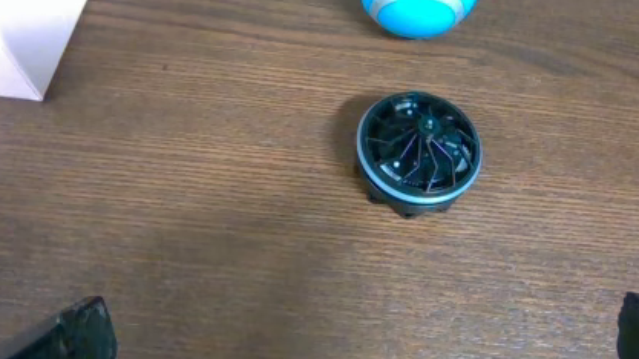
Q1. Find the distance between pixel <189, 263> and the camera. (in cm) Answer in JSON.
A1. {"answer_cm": 20.3}

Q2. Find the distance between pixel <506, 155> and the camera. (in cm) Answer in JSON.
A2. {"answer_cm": 23.2}

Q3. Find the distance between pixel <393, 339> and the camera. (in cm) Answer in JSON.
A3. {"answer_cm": 19.3}

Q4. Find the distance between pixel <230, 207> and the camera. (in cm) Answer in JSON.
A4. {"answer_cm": 21.4}

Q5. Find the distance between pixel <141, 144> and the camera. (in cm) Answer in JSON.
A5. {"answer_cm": 22.5}

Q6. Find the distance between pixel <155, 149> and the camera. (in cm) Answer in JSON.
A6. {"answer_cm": 22.4}

